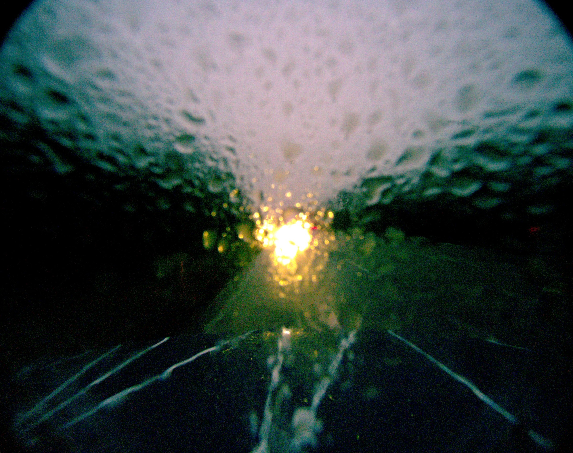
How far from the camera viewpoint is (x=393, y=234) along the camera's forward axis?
2672 cm

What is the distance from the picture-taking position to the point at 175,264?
10.6 m

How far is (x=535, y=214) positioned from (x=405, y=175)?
20.7m

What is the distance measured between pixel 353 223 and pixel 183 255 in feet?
132

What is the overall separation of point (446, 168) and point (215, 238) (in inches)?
1272

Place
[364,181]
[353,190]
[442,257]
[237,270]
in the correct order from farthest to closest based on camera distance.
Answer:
[353,190] → [364,181] → [442,257] → [237,270]

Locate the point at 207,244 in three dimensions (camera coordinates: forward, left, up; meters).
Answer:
(18.36, 7.26, -1.42)

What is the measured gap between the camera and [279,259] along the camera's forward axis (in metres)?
9.89

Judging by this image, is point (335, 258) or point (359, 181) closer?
point (335, 258)

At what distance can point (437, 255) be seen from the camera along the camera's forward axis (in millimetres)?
9489

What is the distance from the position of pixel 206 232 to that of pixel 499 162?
107 ft

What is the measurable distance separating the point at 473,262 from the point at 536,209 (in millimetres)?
12509

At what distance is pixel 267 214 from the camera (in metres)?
3.26

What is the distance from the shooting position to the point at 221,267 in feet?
27.3

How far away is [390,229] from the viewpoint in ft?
92.3

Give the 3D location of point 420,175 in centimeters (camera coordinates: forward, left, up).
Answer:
(2846, -1876, 753)

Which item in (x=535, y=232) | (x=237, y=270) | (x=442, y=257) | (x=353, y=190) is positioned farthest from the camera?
(x=353, y=190)

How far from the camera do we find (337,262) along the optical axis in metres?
9.02

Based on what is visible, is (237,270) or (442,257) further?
(442,257)

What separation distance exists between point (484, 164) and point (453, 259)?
66.1 ft

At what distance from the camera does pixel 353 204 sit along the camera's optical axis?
74.3 meters

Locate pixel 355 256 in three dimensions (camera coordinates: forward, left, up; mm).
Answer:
(10338, -3472, -1409)

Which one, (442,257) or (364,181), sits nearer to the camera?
(442,257)
